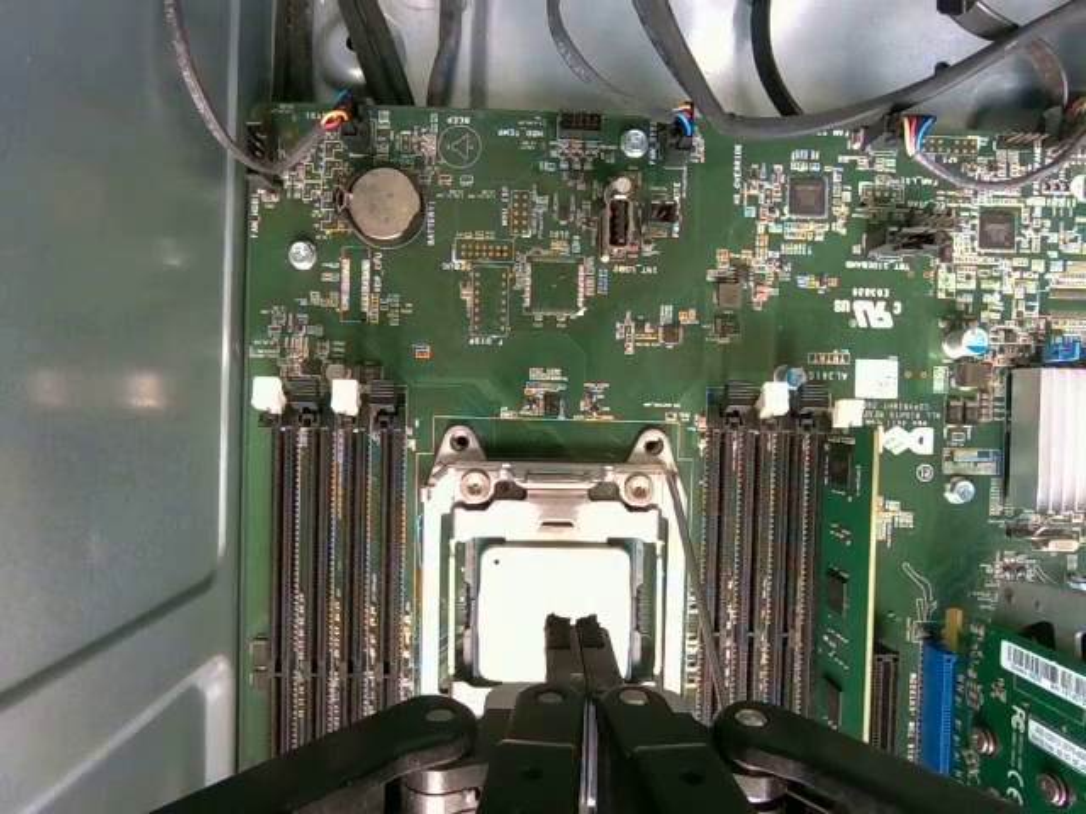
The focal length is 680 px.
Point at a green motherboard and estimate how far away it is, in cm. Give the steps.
Pixel: (552, 284)
Edges: (247, 433), (1007, 461)
Size in pixels = sqrt((1007 - 247)^2 + (461 - 433)^2) = 761 px
True size: about 22.6 cm
Depth = focal length * true size / size in pixels = 680 * 22.6 / 761 = 20.2 cm
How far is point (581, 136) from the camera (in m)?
0.194
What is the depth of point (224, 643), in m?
0.190
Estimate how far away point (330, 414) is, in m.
0.187
